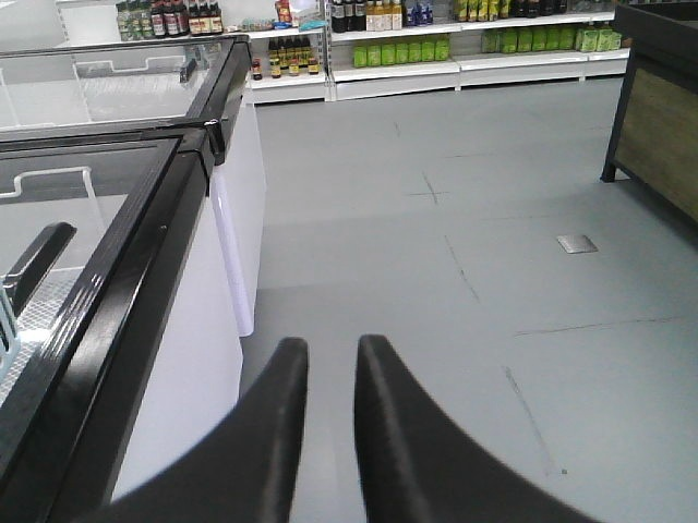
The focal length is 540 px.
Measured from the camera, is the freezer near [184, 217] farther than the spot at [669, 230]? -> no
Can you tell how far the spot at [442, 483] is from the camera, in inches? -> 2.6 inches
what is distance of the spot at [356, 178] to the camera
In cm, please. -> 264.9 centimetres
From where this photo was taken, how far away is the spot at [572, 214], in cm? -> 222.4 centimetres
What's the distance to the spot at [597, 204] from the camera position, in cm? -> 228.4 centimetres
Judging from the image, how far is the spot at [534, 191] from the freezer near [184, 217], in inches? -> 80.1 inches
